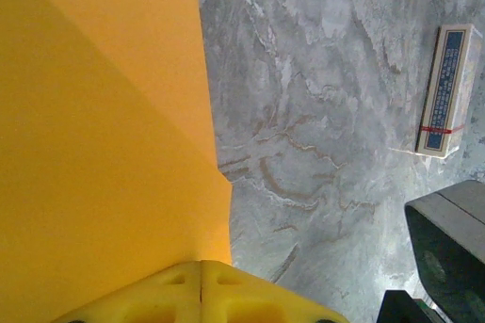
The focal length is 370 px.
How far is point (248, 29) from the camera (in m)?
0.094
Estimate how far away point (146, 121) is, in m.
0.072
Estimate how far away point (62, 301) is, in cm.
6.6
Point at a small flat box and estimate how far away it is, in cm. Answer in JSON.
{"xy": [447, 91], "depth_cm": 24.5}
